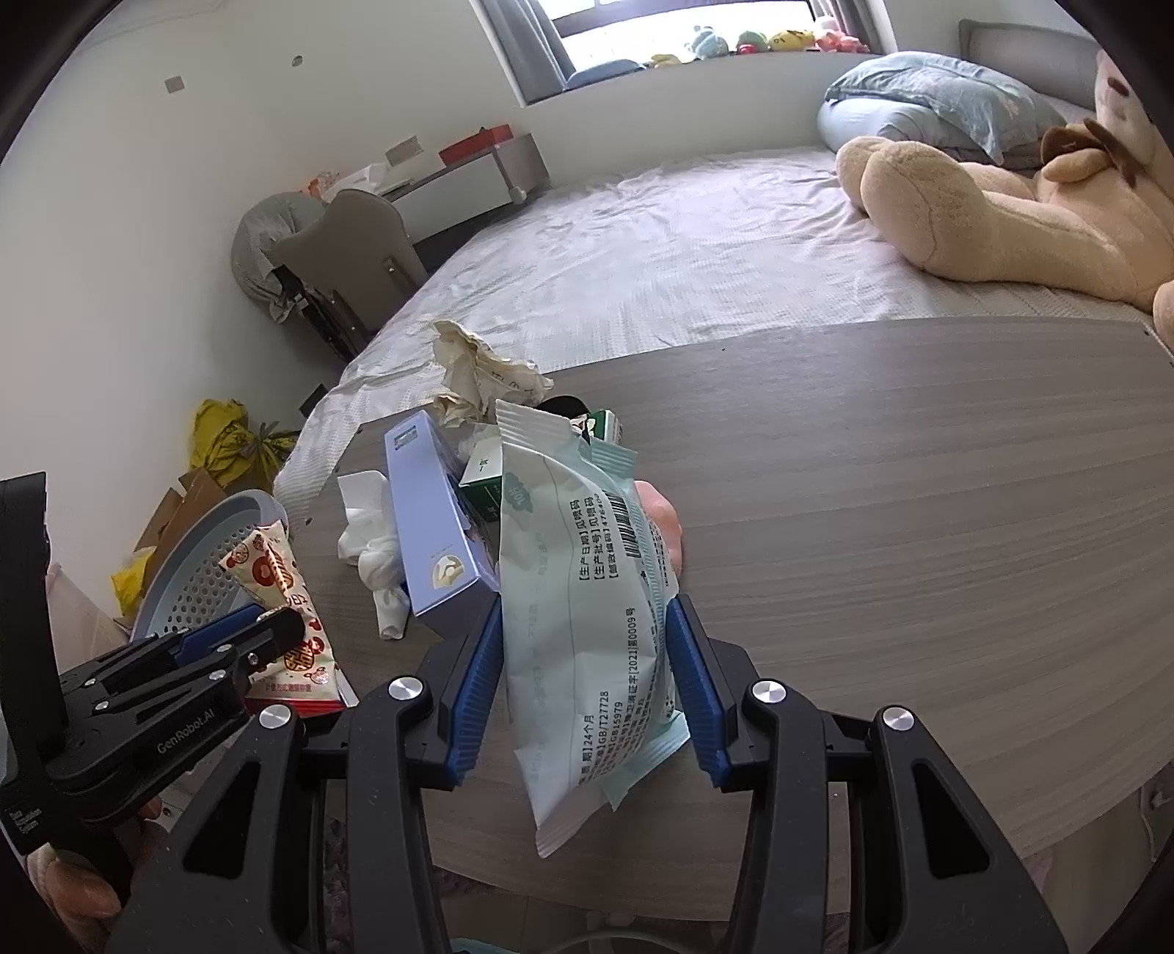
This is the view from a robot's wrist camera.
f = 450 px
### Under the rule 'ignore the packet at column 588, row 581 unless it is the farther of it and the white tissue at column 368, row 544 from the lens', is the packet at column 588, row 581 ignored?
yes

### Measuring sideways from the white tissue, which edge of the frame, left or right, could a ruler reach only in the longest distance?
right

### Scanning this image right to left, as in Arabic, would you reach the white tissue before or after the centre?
after

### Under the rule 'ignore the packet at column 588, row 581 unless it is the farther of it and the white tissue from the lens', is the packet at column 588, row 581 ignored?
yes

